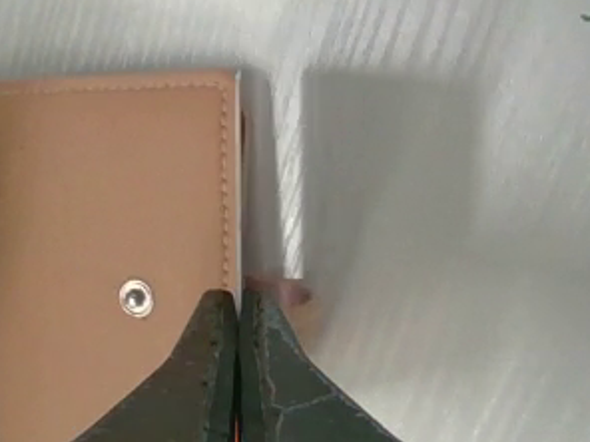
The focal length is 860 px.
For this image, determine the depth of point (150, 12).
Approximately 8.1 inches.
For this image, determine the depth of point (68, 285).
Approximately 8.2 inches.
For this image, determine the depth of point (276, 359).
Approximately 4.3 inches.
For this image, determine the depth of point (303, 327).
Approximately 7.9 inches.
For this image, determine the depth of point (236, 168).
Approximately 7.5 inches.
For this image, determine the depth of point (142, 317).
Approximately 7.9 inches.
